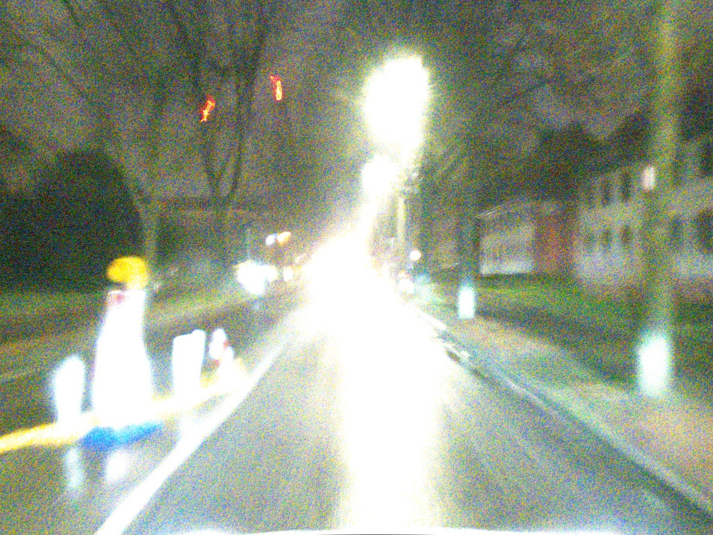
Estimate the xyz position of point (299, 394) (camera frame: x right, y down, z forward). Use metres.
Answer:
(-0.67, 1.42, 8.45)

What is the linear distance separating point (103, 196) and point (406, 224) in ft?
52.5

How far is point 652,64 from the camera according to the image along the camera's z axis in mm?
7488

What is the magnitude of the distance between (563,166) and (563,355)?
58.7ft

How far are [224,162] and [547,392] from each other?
25.1 m

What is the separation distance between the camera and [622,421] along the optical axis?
6.53m

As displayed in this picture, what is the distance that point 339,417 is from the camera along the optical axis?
7.13 metres

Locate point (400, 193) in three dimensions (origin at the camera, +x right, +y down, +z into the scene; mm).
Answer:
(2497, -3978, 40385)

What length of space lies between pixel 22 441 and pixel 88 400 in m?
0.68

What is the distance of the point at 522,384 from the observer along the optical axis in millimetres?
9157

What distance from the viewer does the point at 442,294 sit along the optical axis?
2828 cm

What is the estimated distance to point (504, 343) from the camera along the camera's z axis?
484 inches

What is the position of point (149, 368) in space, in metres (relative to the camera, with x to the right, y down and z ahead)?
(-1.87, 0.87, 6.55)

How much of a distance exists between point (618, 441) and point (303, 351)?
699cm

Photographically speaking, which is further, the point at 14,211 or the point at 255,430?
the point at 14,211

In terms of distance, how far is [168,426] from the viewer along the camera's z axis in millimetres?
6513

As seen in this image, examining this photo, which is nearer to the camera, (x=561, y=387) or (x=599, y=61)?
(x=599, y=61)

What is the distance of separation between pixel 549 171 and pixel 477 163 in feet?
36.8

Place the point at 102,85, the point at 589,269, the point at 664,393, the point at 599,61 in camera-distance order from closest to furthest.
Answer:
the point at 664,393 < the point at 599,61 < the point at 102,85 < the point at 589,269

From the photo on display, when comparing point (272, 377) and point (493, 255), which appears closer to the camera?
point (272, 377)

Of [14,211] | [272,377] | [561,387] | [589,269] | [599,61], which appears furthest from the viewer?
[589,269]

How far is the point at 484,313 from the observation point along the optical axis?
60.0ft

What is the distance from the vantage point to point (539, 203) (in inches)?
2359
